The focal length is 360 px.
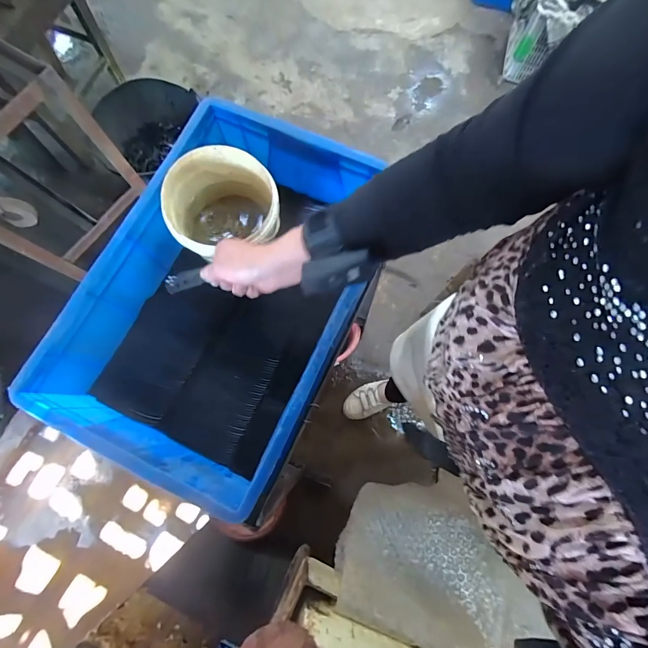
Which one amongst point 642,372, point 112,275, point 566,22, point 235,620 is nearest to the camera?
point 642,372

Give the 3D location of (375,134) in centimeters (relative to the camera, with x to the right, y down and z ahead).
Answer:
(21.8, -80.0, 150.4)

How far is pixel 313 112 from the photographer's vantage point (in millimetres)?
1506

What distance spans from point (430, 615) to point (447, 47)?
6.705 ft

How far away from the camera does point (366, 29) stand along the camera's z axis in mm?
1646

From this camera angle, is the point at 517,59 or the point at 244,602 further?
the point at 517,59

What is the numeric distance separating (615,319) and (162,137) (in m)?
1.55

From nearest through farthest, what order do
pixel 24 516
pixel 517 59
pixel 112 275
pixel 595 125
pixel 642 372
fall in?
pixel 642 372, pixel 595 125, pixel 112 275, pixel 24 516, pixel 517 59

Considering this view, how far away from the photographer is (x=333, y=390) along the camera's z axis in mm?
1215

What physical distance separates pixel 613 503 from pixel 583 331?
80mm

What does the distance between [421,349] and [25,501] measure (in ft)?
4.43

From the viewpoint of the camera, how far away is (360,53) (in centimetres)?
163.7

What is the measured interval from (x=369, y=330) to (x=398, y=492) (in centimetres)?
69.5

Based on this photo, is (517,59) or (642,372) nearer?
(642,372)

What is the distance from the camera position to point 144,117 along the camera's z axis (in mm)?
1319

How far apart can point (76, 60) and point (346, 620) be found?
81.38 inches

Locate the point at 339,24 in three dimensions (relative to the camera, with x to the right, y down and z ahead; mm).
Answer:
(72, -1391, 1654)

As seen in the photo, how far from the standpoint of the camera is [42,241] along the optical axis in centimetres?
122.2

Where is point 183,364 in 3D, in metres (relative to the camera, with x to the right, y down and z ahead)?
(-0.236, 0.069, 0.597)

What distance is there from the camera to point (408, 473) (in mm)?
1126

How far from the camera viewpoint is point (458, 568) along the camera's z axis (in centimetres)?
48.8

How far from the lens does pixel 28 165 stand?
142.0 centimetres

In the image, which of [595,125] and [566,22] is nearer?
[595,125]
